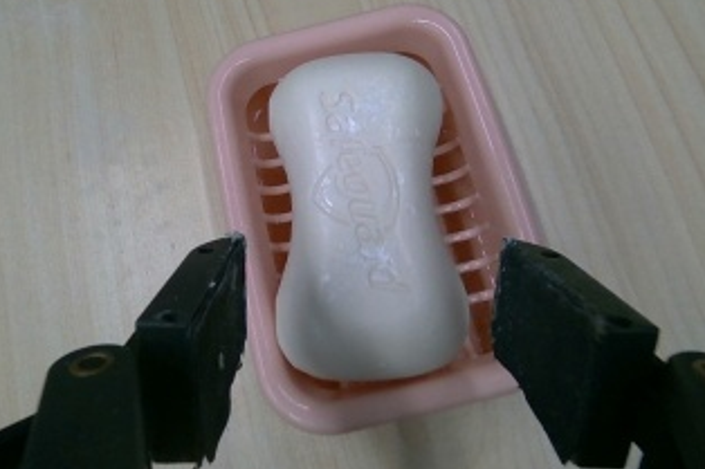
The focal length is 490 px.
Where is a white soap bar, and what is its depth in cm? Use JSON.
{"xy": [371, 295], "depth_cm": 11.8}
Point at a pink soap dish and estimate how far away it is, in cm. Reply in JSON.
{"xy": [483, 209], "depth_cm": 14.8}
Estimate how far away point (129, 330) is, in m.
0.171
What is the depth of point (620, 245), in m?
0.165
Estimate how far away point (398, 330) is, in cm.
11.9
